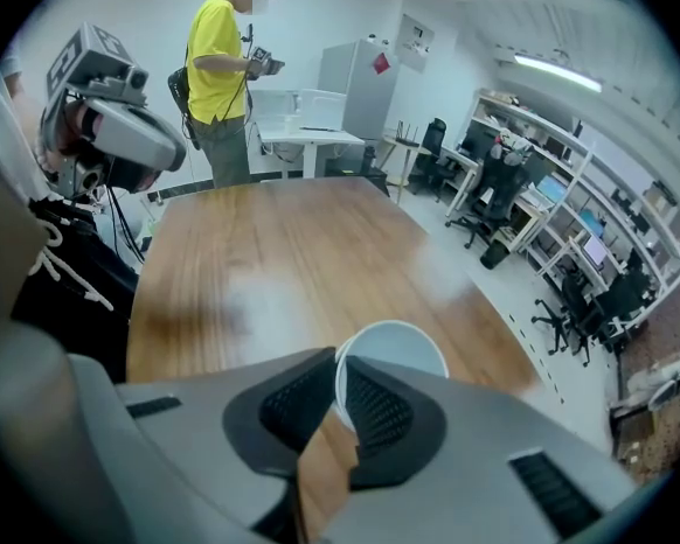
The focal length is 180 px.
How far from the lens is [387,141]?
1.64m

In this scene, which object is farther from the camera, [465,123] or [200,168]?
[465,123]

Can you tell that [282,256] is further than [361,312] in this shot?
Yes

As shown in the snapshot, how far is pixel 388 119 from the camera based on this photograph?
1579 mm

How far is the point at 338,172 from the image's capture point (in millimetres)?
1243

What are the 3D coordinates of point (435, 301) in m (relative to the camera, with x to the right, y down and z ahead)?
(0.161, 0.052, 0.276)

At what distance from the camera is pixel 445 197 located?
2.49m

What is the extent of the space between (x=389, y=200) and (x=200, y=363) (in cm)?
54.3

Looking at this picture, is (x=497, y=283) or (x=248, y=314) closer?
(x=248, y=314)

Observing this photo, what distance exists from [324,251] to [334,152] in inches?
55.81

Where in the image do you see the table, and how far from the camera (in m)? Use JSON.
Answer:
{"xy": [271, 257], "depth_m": 0.279}

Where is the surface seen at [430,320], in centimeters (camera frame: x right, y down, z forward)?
(14.0, 7.7, 25.3)

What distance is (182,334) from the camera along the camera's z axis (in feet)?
0.58

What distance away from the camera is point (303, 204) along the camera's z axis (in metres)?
0.39

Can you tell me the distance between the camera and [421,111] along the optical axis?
159.3cm

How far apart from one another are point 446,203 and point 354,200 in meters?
2.63

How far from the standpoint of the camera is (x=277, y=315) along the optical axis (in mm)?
222

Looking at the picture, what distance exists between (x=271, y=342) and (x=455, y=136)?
3.61m
